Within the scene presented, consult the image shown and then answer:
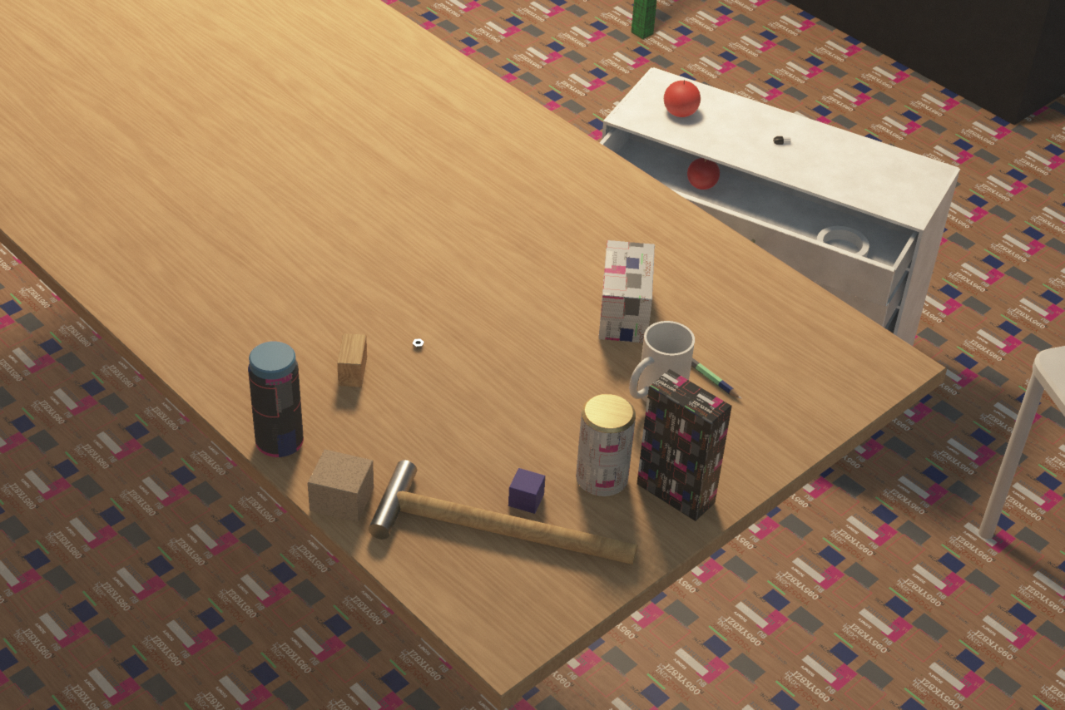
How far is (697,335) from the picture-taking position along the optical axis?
2.330m

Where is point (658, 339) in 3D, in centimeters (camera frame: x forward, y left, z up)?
(222.2, -16.6, 2.0)

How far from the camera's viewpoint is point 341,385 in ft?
7.302

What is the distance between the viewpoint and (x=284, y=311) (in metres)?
2.331

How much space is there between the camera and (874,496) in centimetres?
330.5

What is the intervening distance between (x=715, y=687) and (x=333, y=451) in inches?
45.32

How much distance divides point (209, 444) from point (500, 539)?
4.666 feet

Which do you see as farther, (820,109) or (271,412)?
(820,109)

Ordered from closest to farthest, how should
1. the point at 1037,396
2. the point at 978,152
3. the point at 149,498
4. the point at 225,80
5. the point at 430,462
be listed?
the point at 430,462 < the point at 225,80 < the point at 1037,396 < the point at 149,498 < the point at 978,152

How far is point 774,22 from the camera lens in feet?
14.988

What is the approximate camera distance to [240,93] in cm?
270.8

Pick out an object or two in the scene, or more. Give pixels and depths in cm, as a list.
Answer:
- can (605, 445): 203.4 cm
- pencil (714, 378): 225.5 cm

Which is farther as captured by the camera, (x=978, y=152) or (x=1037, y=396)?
(x=978, y=152)

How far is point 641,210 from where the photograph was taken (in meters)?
2.529

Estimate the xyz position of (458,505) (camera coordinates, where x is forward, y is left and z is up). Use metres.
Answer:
(2.049, 0.091, -0.183)

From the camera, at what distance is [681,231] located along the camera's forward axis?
2.496 meters

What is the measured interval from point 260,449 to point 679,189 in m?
1.457

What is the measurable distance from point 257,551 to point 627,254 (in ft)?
3.784
